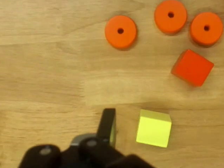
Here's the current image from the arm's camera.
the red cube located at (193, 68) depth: 26.8 centimetres
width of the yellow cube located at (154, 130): 3.5 centimetres
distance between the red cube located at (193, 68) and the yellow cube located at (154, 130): 7.8 centimetres
